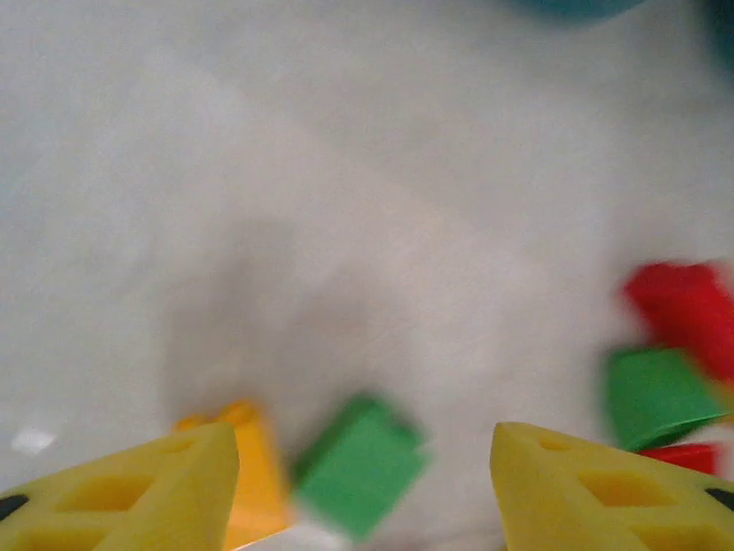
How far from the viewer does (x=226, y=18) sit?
0.482 ft

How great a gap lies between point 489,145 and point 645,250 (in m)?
0.085

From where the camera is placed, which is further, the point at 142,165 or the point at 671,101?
the point at 671,101

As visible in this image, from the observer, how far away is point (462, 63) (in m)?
0.167

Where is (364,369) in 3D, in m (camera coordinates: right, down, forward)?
(0.001, 0.034, 0.165)

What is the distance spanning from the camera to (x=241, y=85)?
149 mm

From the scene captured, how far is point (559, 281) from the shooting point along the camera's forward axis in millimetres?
182

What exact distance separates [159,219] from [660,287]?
184 millimetres

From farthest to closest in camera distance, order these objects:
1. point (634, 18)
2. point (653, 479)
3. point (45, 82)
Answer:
point (634, 18) → point (45, 82) → point (653, 479)

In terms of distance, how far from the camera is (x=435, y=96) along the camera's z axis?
0.541 ft

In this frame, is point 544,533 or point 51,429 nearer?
point 544,533

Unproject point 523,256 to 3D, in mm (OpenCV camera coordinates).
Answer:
(64, -8, 177)

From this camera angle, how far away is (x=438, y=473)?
17.4 centimetres

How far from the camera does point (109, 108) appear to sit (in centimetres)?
14.0

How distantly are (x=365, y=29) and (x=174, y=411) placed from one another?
0.147m

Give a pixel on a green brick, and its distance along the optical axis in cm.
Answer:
(361,463), 15.0 cm

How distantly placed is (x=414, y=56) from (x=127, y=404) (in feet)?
0.511

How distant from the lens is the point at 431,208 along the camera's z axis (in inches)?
6.59
